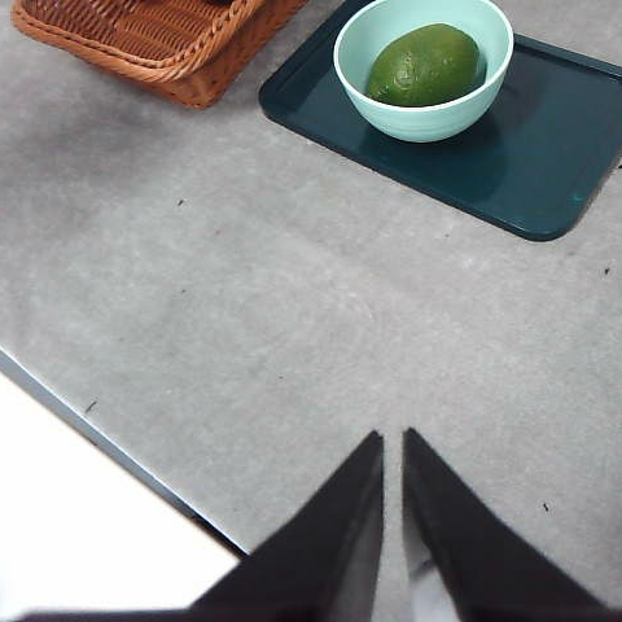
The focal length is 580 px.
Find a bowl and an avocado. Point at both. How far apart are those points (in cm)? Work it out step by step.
Bowl: pixel (411, 119), depth ≈ 37.7 cm
Avocado: pixel (424, 65), depth ≈ 38.9 cm
Offset across the image ≈ 4.1 cm
Depth offset = 38.9 - 37.7 = 1.2 cm
Total distance = sqrt(offset across the image^2 + depth offset^2) = sqrt(4.1^2 + 1.2^2) = 4.3 cm
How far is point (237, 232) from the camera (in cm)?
41.2
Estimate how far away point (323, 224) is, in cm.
40.8
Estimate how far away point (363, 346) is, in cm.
36.2
